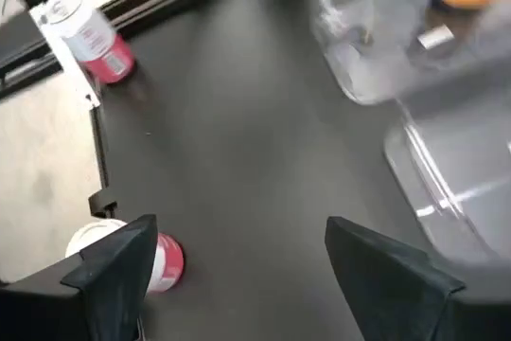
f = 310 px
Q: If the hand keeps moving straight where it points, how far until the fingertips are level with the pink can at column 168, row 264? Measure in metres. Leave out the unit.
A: 0.156
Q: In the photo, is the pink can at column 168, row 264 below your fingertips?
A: yes
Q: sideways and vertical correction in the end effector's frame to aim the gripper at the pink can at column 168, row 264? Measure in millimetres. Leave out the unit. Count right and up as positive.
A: [-55, -135]
